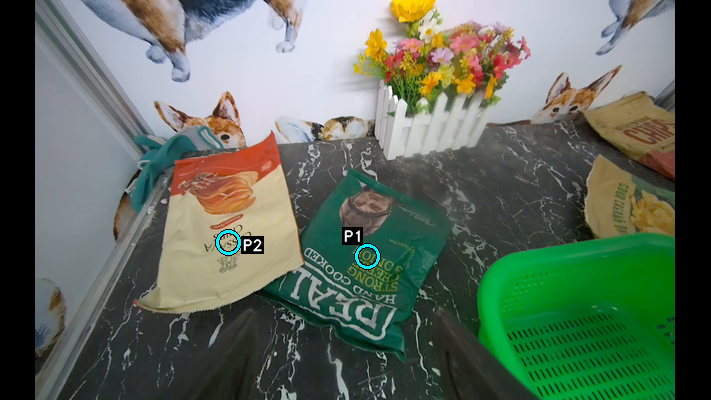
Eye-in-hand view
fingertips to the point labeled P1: 200 mm.
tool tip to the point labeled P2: 289 mm.
